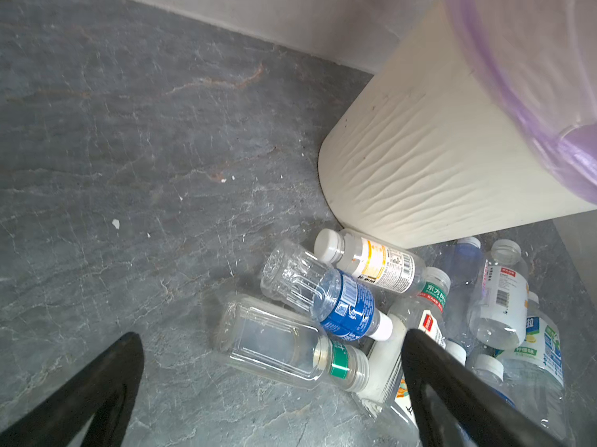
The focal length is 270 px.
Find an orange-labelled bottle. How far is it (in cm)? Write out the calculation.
Location: (371, 264)
Edge pixels: (316, 240), (423, 281)
Span in the image = √((423 − 316)² + (281 − 240)²) = 115 px
Physical span ≈ 15.2 cm
Distance from the camera = focal length × physical span / span in the image = 270 × 15.2 / 115 = 35.7 cm
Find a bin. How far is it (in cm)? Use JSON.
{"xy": [428, 169], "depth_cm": 25.8}
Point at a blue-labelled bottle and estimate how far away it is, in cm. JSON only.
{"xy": [342, 305], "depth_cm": 28.1}
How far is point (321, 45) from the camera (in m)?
0.52
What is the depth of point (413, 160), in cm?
26.6
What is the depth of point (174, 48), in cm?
39.6
